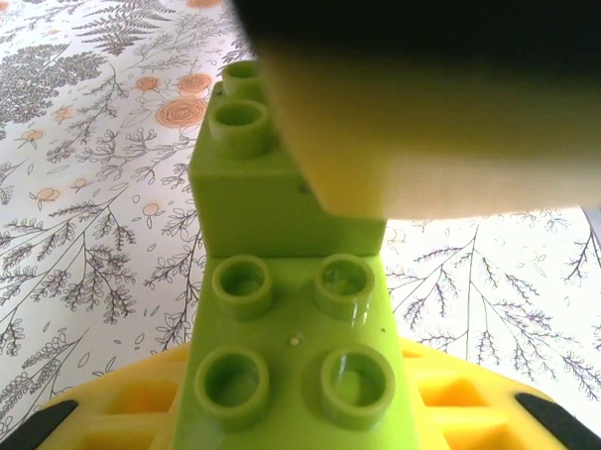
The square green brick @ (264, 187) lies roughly 5.2 centimeters from the fingertips.
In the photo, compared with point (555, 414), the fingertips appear higher.
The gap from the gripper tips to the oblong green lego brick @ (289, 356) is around 4.2 centimeters.
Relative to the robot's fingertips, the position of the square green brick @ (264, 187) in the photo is higher.
